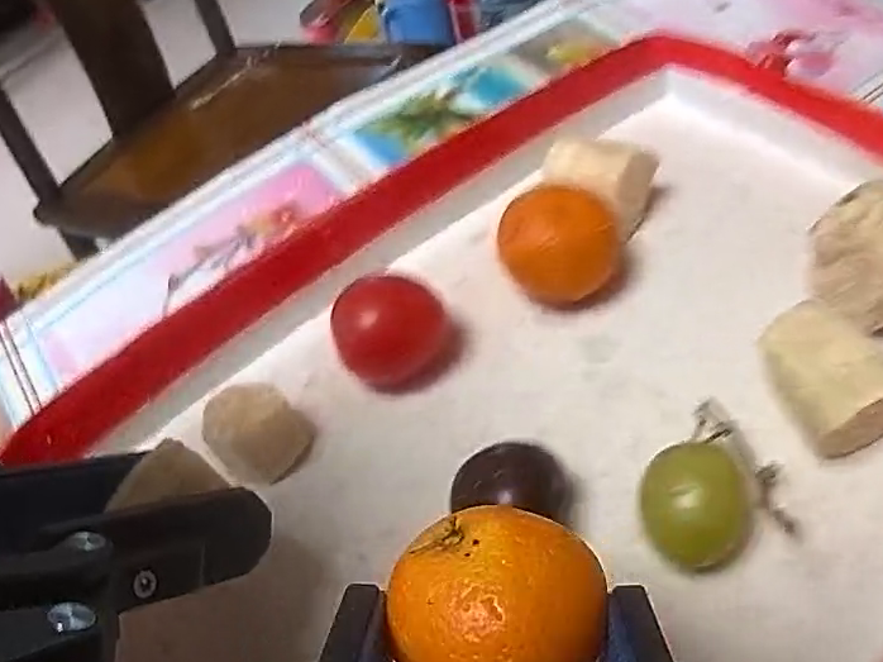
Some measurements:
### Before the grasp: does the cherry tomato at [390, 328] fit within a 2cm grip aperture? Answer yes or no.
No

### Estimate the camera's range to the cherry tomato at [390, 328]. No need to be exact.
Roughly 20cm from the viewpoint.

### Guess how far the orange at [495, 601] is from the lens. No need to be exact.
I'd estimate 11cm.

